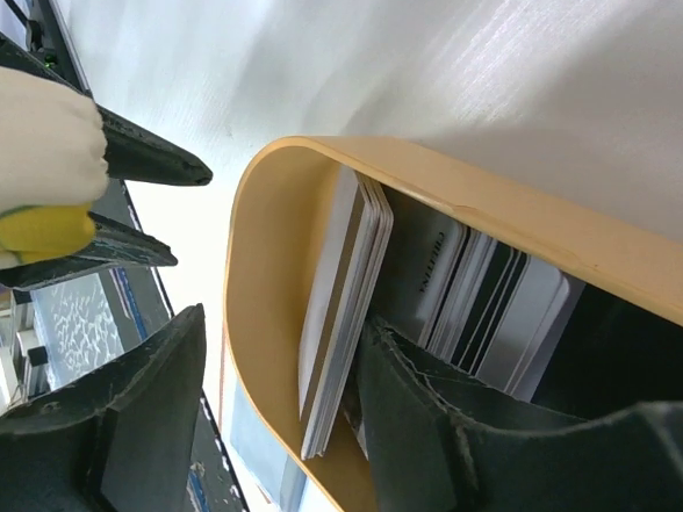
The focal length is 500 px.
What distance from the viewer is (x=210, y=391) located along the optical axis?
0.308m

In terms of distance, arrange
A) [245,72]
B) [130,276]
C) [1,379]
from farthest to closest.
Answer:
[1,379], [130,276], [245,72]

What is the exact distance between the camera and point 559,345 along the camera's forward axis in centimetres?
12.1

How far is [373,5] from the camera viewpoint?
0.166 meters

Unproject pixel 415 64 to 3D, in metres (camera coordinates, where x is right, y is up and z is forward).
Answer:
(0.022, 0.059, 0.158)

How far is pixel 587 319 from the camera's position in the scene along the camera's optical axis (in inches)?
4.60

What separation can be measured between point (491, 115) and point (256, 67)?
117mm

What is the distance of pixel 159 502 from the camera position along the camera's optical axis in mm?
91

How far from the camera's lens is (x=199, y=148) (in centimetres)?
26.8

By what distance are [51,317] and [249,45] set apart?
591mm

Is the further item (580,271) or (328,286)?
(328,286)

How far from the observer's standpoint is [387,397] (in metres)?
0.103

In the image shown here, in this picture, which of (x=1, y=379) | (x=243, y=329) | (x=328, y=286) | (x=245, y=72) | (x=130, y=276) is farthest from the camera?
(x=1, y=379)

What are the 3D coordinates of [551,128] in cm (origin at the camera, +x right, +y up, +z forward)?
(5.2, 3.2, 13.2)

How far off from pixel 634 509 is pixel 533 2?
12.5cm

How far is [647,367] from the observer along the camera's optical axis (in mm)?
114

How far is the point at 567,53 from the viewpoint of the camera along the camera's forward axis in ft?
0.415

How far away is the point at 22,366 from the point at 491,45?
98.0 cm

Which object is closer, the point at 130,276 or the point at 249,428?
the point at 249,428

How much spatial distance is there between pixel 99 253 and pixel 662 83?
0.161 m

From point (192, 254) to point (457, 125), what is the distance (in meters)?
0.195

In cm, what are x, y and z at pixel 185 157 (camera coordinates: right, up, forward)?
(-5.4, 3.4, 16.7)
